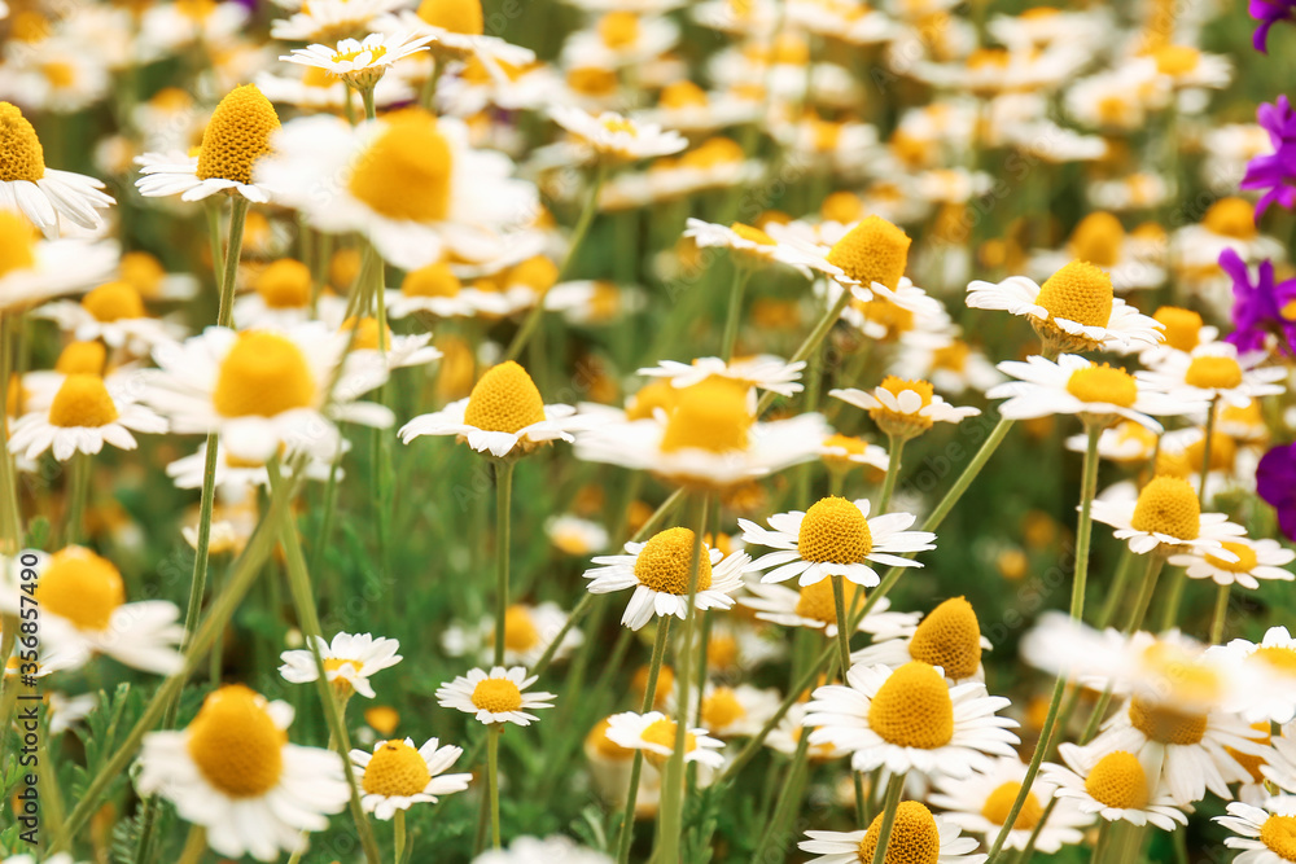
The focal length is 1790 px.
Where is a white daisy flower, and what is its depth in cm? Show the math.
Pixel: (399, 184)
Opposite edges: (265, 158), (532, 215)
Apparent size = √((532 − 265)² + (215 − 158)²) = 273 px
Physical size ≈ 2.6 cm
Distance from the camera = focal length × physical size / apparent size = 1790 × 2.6 / 273 = 17.0 cm
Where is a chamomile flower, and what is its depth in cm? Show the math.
Pixel: (267, 389)
Opposite edges: (148, 386), (381, 384)
Apparent size = √((381 − 148)² + (386 − 384)²) = 233 px
Physical size ≈ 2.1 cm
Distance from the camera = focal length × physical size / apparent size = 1790 × 2.1 / 233 = 16.1 cm
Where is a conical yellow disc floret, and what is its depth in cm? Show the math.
Pixel: (237, 742)
Opposite edges: (219, 689), (255, 797)
Apparent size = √((255 − 219)² + (797 − 689)²) = 114 px
Physical size ≈ 1.1 cm
Distance from the camera = focal length × physical size / apparent size = 1790 × 1.1 / 114 = 17.3 cm
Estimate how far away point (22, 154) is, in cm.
21.2
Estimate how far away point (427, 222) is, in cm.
16.8
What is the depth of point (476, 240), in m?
0.169
